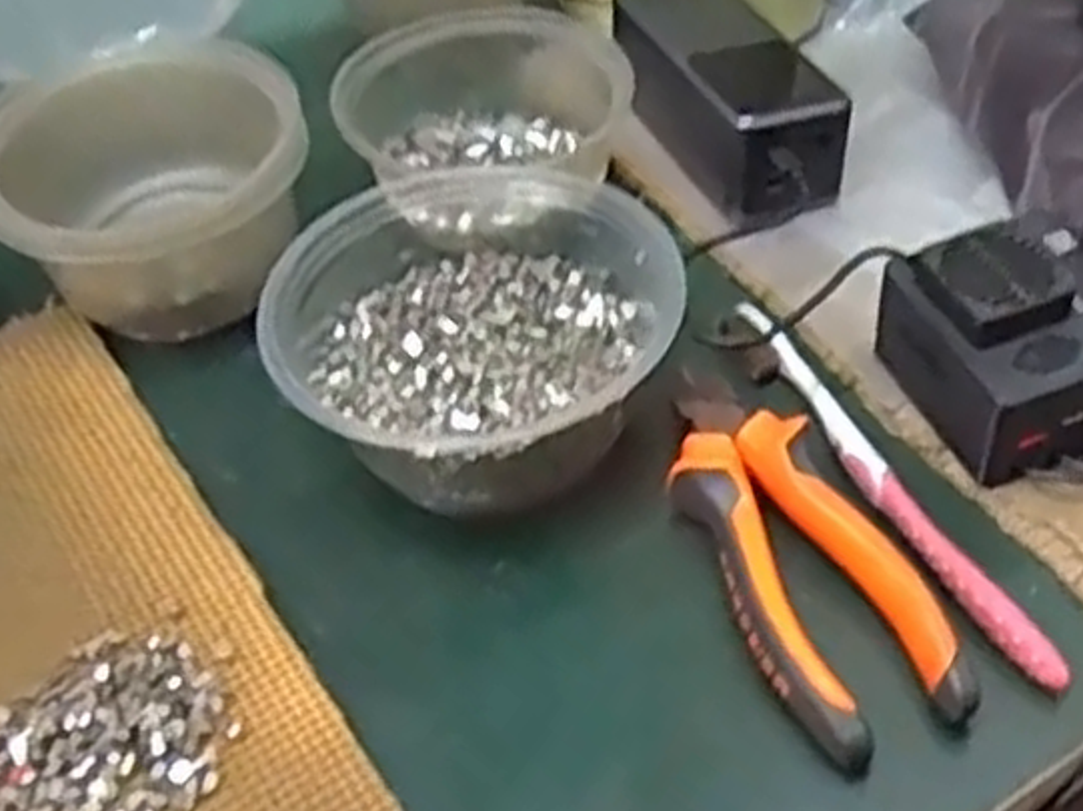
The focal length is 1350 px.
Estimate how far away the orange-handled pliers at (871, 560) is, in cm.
43.3
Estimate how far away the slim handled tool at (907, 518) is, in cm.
45.3
